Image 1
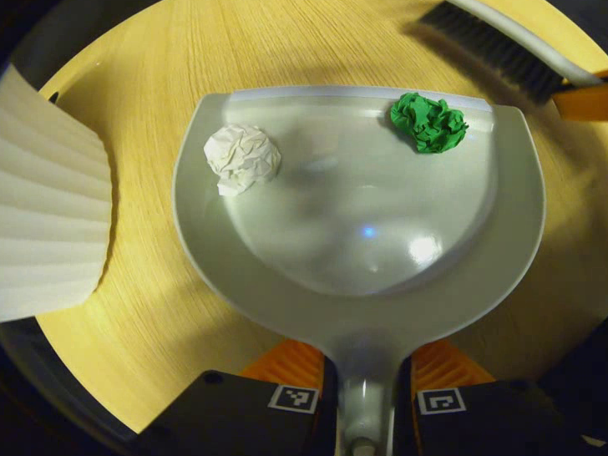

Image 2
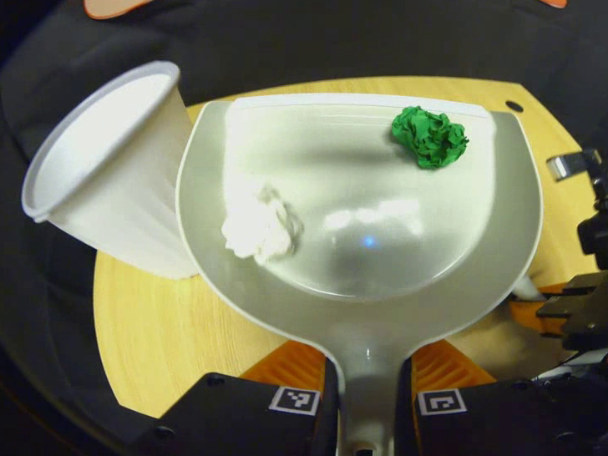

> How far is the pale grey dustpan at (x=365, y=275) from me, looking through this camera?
approx. 160 mm
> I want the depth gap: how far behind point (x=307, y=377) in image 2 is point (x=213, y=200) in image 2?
approx. 68 mm
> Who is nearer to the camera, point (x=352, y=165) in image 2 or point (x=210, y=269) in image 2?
point (x=210, y=269) in image 2
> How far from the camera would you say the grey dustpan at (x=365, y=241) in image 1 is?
approx. 163 mm
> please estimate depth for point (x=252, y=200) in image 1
approx. 173 mm
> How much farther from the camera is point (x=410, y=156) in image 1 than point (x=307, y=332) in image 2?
38 mm
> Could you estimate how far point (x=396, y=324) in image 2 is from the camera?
approx. 124 mm
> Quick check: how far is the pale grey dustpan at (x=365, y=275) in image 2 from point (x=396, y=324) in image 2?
approx. 44 mm
